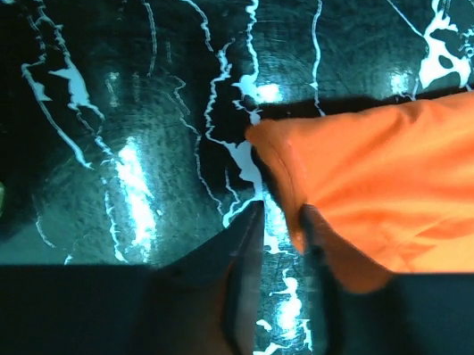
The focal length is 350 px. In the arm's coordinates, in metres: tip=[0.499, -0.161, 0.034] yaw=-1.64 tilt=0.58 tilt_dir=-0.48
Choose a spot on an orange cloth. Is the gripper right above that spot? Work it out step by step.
Orange cloth: at (453, 183)
Going straight down, the gripper lands at: (277, 203)
Gap right in the image ≈ 0.092 m
Gap up in the image ≈ 0.003 m
Image right, in the arm's axes = (cos(yaw), sin(yaw)) = (cos(-1.64), sin(-1.64)) = (-0.069, -0.998)
Image up, in the arm's axes = (-sin(yaw), cos(yaw)) = (0.998, -0.069)
Move = gap right · image right + gap up · image up = 0.092 · (-0.069, -0.998) + 0.003 · (0.998, -0.069) = (-0.003, -0.092) m
Target = tip + move = (0.499, -0.161) + (-0.003, -0.092) = (0.496, -0.253) m
Distance to move = √((-0.003)² + (-0.092)²) = 0.092 m
Lined up (within 0.02 m)? 0.092 ≥ 0.02, so no
